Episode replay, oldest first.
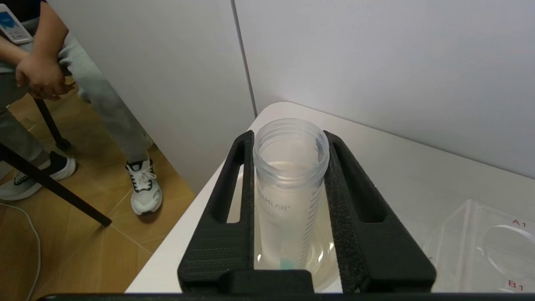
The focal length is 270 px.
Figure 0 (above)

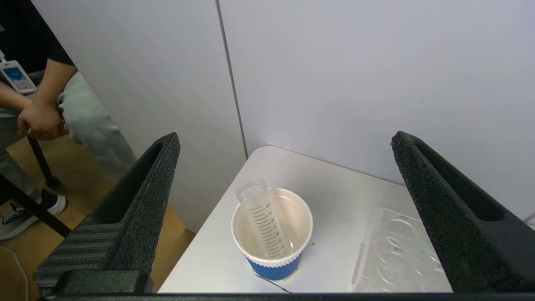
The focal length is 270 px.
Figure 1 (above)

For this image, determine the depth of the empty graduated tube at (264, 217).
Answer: Maybe 11.2 inches.
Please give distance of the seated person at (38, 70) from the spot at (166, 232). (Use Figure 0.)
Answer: I get 27.6 inches.
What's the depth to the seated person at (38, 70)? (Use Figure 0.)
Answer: The depth is 33.0 inches.
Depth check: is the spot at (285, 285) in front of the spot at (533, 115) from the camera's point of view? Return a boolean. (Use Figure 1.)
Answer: False
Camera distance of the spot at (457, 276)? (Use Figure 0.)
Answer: 5.9 inches from the camera.
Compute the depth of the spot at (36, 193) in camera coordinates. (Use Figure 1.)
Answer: Approximately 48.1 inches.
